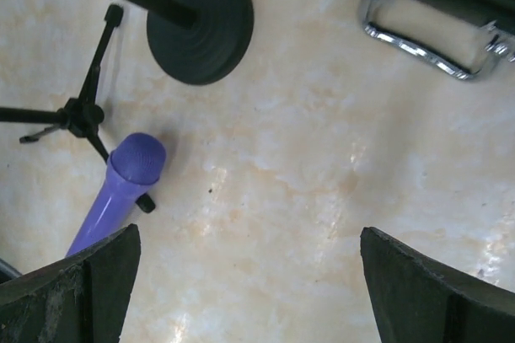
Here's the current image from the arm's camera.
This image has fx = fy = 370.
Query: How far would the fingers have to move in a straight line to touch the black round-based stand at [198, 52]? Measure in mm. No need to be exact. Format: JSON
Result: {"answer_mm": 235}
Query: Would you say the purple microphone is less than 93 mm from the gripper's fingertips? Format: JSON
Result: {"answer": false}
